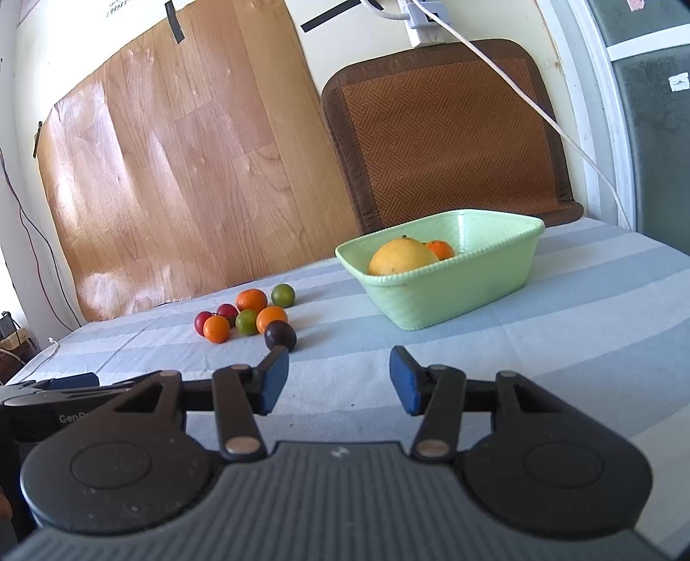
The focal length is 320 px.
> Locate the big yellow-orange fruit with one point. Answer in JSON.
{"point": [402, 257]}
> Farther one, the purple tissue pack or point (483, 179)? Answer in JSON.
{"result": null}
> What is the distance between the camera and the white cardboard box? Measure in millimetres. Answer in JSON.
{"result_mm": null}
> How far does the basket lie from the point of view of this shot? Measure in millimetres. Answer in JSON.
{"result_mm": 229}
